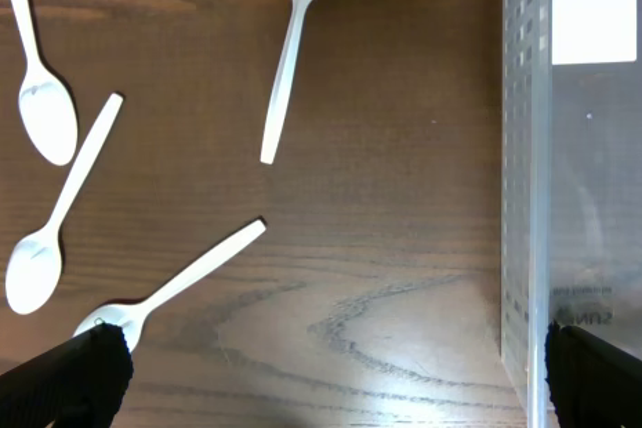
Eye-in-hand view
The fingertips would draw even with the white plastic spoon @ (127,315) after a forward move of 6.5 inches.
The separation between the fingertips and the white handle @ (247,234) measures 8.2 inches.
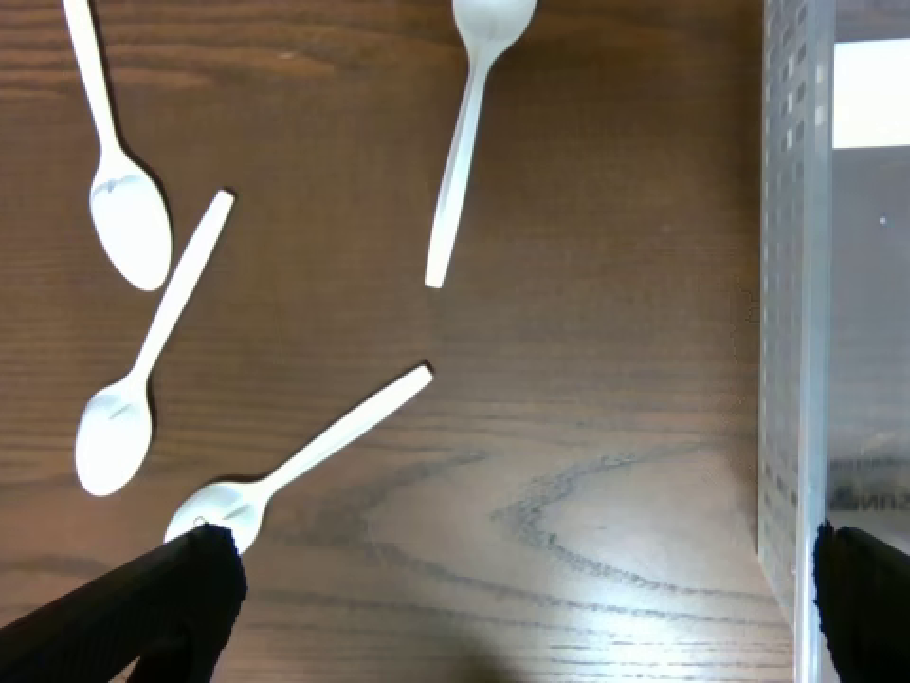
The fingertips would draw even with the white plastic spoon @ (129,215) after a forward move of 8.7 inches.
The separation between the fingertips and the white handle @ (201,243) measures 10.4 inches.
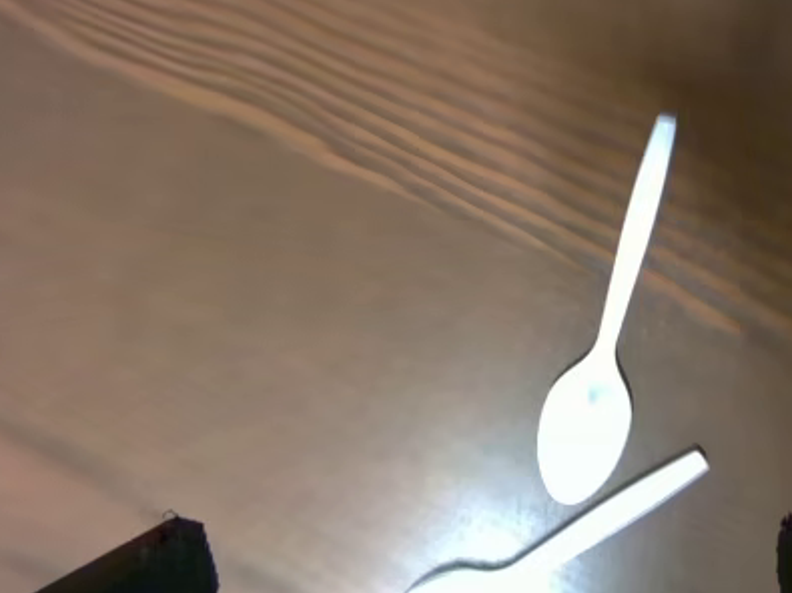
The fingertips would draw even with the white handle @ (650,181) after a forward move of 8.1 inches.
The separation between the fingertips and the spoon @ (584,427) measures 7.5 inches.
